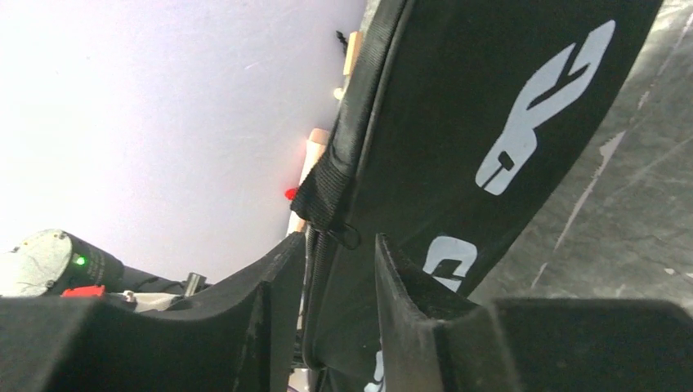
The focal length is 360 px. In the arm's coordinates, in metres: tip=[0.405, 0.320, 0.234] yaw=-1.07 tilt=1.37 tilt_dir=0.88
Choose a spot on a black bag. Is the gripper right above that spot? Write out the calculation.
Black bag: at (506, 61)
Going straight down, the gripper lands at: (618, 261)
Gap right in the picture ≈ 0.045 m, ignoring height (the point only appears left of the landing spot because of the viewpoint)
Gap up in the picture ≈ 0.079 m
Picture right, in the arm's axes = (cos(yaw), sin(yaw)) = (cos(-1.07), sin(-1.07)) = (0.480, -0.877)
Picture up, in the arm's axes = (-sin(yaw), cos(yaw)) = (0.877, 0.480)
Move = gap right × picture right + gap up × picture up = 0.045 × (0.480, -0.877) + 0.079 × (0.877, 0.480) = (0.091, -0.002) m
Target = tip + move = (0.405, 0.320) + (0.091, -0.002) = (0.496, 0.318) m
Length of the move = √(0.091² + (-0.002)²) = 0.091 m
Lined up (within 0.02 m)? 0.091 ≥ 0.02, so no
